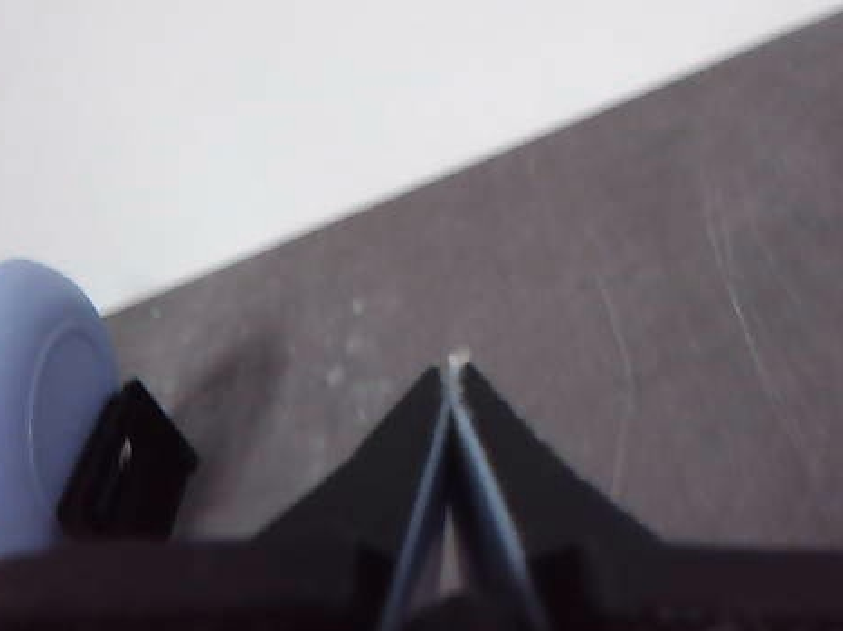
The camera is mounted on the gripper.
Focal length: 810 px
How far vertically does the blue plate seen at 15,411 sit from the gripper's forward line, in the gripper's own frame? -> down: 6.3 inches
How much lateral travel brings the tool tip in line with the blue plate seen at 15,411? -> left: 8.6 inches
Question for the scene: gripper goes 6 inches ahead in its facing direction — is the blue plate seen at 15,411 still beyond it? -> yes
